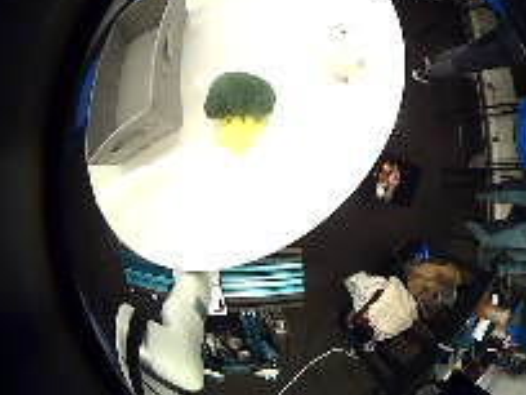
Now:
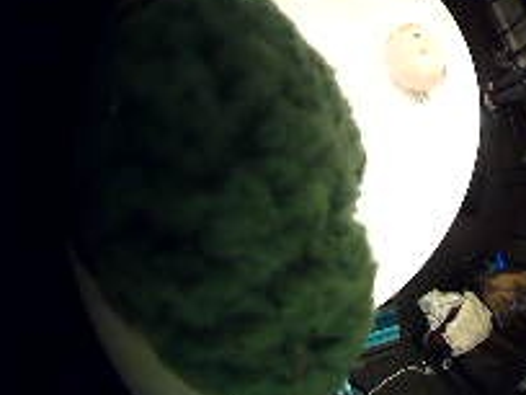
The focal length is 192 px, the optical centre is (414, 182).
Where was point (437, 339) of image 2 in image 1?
[359, 320]
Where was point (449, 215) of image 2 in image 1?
[351, 183]
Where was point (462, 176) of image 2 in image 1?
[369, 153]
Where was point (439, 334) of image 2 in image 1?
[362, 315]
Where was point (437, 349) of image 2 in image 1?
[359, 331]
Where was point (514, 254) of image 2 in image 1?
[448, 251]
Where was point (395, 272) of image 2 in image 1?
[295, 221]
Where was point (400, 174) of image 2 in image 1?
[311, 140]
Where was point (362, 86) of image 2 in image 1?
[295, 67]
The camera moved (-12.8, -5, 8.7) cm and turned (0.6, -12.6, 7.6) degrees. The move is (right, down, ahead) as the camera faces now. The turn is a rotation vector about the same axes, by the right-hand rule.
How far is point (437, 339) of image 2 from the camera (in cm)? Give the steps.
Match in image 1: (359, 320)
Lens distortion: too large to triangulate
Depth by eye ≈ 92.1 cm
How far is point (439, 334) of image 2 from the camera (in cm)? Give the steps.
Match in image 1: (362, 315)
Lens distortion: too large to triangulate
Depth by eye ≈ 92.0 cm
